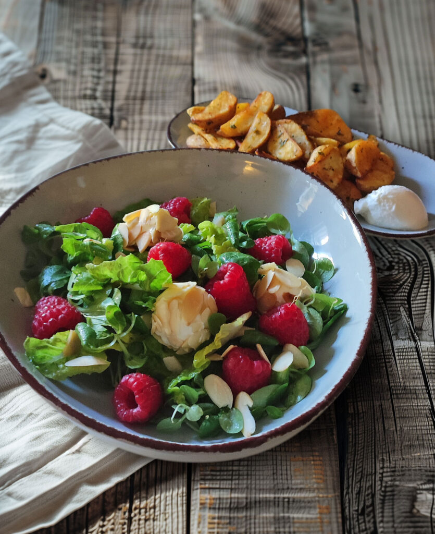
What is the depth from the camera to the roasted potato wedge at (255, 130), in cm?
55.3
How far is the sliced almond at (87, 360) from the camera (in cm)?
40.7
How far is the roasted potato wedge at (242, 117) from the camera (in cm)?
56.9
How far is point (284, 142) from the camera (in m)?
0.546
